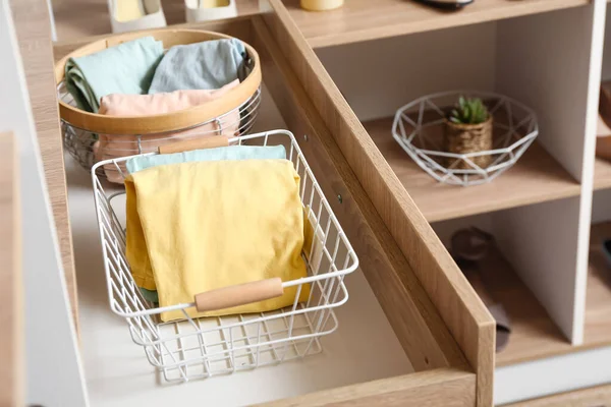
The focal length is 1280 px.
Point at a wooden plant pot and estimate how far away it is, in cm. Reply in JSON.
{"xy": [468, 142], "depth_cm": 204.4}
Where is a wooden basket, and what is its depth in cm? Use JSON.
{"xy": [161, 118], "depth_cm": 153.2}
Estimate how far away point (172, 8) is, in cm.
201.5
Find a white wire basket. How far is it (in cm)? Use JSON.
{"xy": [240, 330], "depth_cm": 138.9}
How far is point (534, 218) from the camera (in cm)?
223.9
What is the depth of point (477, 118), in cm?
205.6
